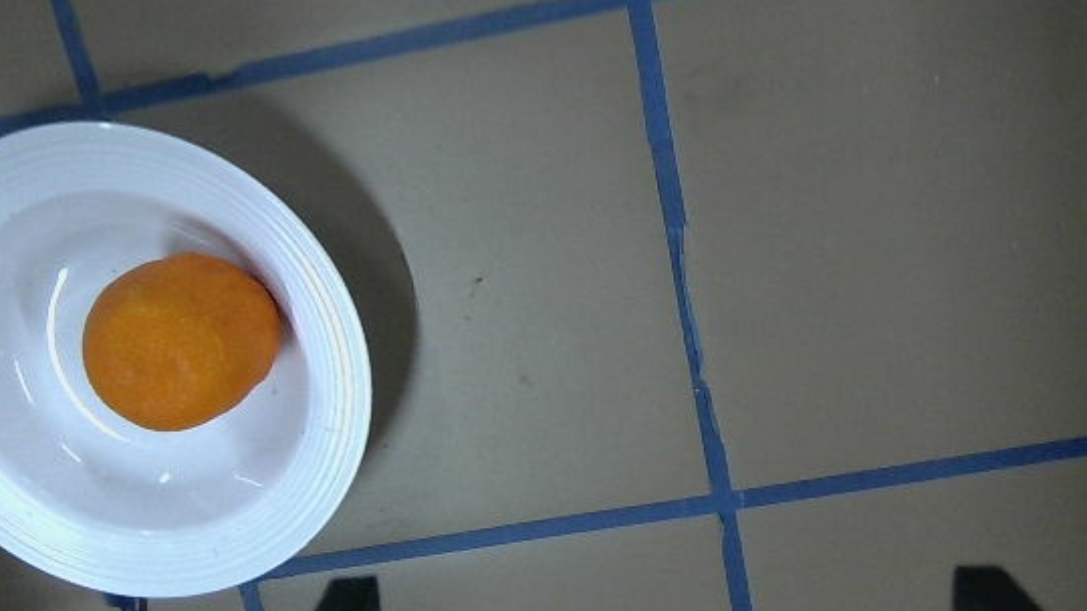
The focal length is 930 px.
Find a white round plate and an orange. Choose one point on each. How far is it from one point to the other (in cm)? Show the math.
White round plate: at (109, 505), depth ≈ 44.4 cm
Orange: at (186, 329), depth ≈ 36.7 cm
Difference across the image ≈ 11.5 cm
Depth difference = 44.4 − 36.7 = 7.7 cm
Straight-line distance = √(difference across the image² + depth difference²) = √(11.5² + 7.7²) = 13.8 cm
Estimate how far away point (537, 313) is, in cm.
43.1
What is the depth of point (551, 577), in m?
0.466
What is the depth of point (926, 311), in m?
0.423
